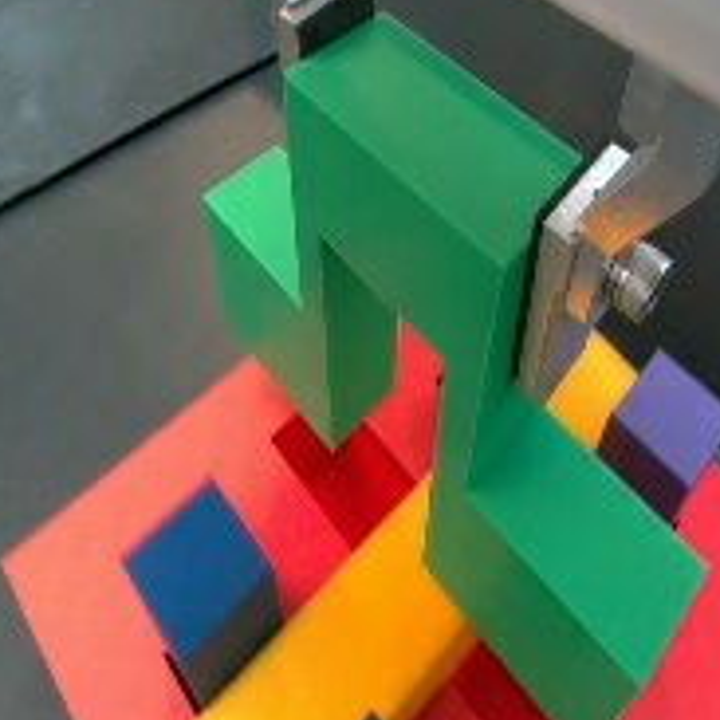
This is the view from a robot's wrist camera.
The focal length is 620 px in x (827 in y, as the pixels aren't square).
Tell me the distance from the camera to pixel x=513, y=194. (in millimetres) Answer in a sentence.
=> I'd estimate 112 mm.
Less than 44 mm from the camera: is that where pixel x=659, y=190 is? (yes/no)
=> No.
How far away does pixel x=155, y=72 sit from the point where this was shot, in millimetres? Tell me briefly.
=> Looks like 445 mm.
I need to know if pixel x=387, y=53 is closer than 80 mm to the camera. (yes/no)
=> No.
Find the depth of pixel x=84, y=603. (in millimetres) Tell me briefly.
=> Around 222 mm.
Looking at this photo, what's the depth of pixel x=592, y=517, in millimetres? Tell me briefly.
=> Estimated at 140 mm.
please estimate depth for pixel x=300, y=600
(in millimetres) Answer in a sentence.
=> I'd say 221 mm.
